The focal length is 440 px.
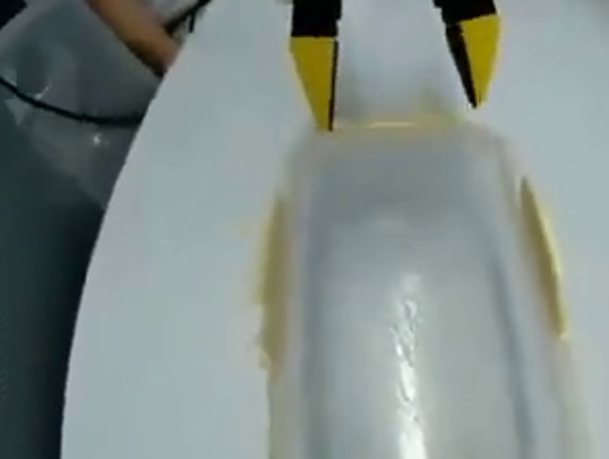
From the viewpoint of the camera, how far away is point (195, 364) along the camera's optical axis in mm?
235

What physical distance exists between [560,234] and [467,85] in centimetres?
10.9

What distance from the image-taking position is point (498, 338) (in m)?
0.203

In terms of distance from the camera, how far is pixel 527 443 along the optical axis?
6.61 inches

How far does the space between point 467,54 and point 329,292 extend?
0.473 feet

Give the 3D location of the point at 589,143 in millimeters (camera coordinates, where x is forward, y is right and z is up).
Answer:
(272, 201, 75)

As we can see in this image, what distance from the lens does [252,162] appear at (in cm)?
31.8

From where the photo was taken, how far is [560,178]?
25.7 cm

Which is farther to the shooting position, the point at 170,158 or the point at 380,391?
the point at 170,158

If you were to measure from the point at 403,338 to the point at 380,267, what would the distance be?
1.75 inches

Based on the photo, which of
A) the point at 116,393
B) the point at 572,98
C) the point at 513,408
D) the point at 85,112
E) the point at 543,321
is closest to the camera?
the point at 513,408

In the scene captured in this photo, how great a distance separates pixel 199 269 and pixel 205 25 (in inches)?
14.48

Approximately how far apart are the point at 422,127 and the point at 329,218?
0.100m

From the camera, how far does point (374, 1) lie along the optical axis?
0.454m

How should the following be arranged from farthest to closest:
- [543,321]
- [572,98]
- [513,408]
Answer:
1. [572,98]
2. [543,321]
3. [513,408]

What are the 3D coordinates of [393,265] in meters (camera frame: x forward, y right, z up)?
(0.242, 0.050, -0.020)

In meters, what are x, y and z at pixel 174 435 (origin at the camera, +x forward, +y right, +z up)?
(0.214, -0.077, -0.104)

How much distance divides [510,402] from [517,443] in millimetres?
21

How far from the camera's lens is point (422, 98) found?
32.4cm

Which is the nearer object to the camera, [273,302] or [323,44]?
[323,44]

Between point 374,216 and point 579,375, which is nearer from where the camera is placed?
point 579,375

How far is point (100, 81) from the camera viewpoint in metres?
0.375

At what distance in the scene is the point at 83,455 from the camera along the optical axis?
0.220 m
